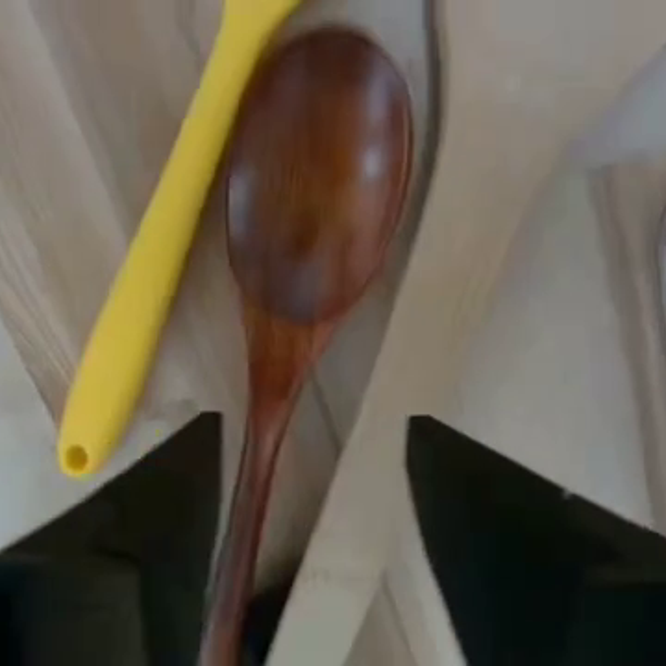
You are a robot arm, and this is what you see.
> Turning the picture a quarter turn counterclockwise, is the yellow spoon @ (121,345) then above or below the dark wooden spoon @ (319,158)?
below
> Turned a quarter turn clockwise, would the dark wooden spoon @ (319,158) sit above the yellow spoon @ (121,345) in the picture?
no
